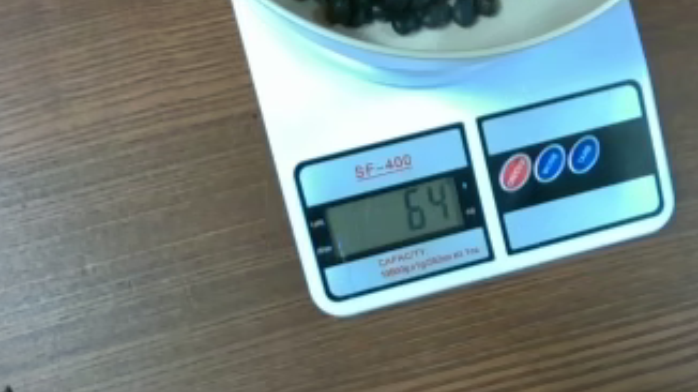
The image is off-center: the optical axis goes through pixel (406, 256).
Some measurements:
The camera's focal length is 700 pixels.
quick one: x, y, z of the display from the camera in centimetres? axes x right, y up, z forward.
[-0.9, 1.3, 27.0]

